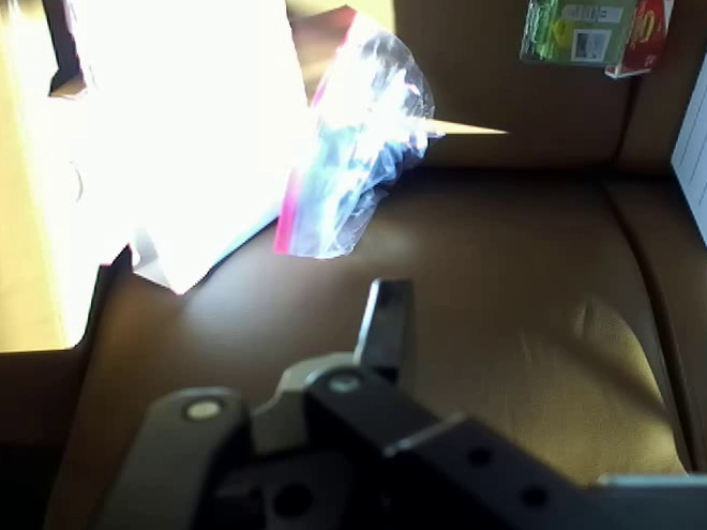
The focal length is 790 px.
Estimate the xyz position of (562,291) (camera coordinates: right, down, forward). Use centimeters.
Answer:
(23.0, 3.0, 84.2)

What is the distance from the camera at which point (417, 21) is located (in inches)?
33.95

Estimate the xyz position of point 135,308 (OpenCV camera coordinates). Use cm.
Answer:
(-21.2, 4.2, 82.8)

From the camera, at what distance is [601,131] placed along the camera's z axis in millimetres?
975

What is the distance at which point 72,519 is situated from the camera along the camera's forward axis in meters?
0.731

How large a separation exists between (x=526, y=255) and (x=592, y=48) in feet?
0.842

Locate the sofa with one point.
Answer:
(512, 329)

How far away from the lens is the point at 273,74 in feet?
2.711

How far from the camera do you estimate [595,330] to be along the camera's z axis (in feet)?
2.645

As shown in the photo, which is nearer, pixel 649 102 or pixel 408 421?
pixel 408 421

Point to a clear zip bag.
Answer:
(362, 135)

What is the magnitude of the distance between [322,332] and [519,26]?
40.8cm

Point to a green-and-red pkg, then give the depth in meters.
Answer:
[582,25], 0.861 meters

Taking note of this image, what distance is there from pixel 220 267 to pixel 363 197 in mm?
172

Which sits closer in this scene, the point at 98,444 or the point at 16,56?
the point at 16,56

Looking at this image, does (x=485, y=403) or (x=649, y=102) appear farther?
(x=649, y=102)

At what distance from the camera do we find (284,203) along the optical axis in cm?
86.2

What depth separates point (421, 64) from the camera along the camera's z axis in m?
0.899

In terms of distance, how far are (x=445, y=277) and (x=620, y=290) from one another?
0.199m

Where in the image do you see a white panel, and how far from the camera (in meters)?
(192, 92), 0.755 meters

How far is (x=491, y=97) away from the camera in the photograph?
3.058ft
